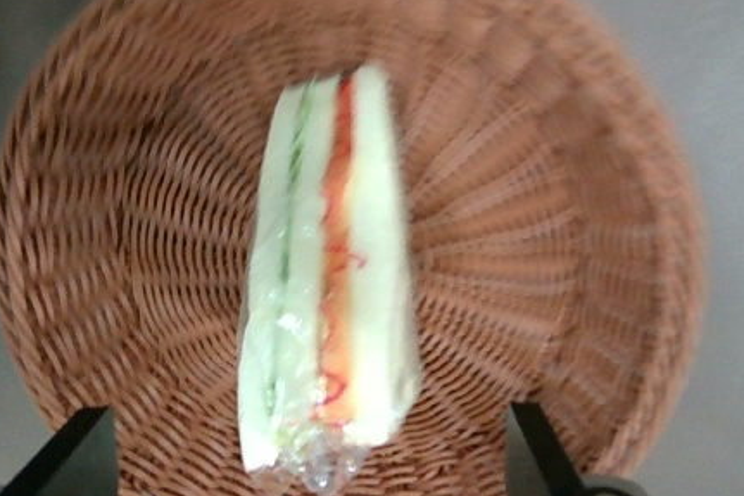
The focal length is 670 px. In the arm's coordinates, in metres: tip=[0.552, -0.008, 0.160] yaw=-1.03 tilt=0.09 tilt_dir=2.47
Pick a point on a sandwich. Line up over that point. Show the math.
Sandwich: pixel (330, 270)
Where the gripper would land: (383, 304)
Error right in the image ≈ -0.019 m
Error up in the image ≈ 0.011 m
Image right, in the arm's axes = (cos(yaw), sin(yaw)) = (cos(-1.03), sin(-1.03)) = (0.515, -0.857)
Image up, in the arm's axes = (-sin(yaw), cos(yaw)) = (0.857, 0.515)
Move = error right × image right + error up × image up = -0.019 × (0.515, -0.857) + 0.011 × (0.857, 0.515) = (0.000, 0.022) m
Goal = tip + move = (0.552, -0.008) + (0.000, 0.022) = (0.552, 0.014) m
Distance to move = √(0.000² + 0.022²) = 0.022 m
Already lined up (within 0.02 m)? 0.022 ≥ 0.02, so no
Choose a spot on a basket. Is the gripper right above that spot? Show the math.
Basket: pixel (537, 218)
Where the gripper would land: (383, 304)
Error right in the image ≈ 0.061 m
Error up in the image ≈ 0.014 m
Image right, in the arm's axes = (cos(yaw), sin(yaw)) = (cos(-1.03), sin(-1.03)) = (0.515, -0.857)
Image up, in the arm's axes = (-sin(yaw), cos(yaw)) = (0.857, 0.515)
Move = error right × image right + error up × image up = 0.061 × (0.515, -0.857) + 0.014 × (0.857, 0.515) = (0.043, -0.045) m
Goal = tip + move = (0.552, -0.008) + (0.043, -0.045) = (0.595, -0.053) m
Distance to move = √(0.043² + (-0.045)²) = 0.062 m
Lined up (within 0.02 m)? 0.062 ≥ 0.02, so no
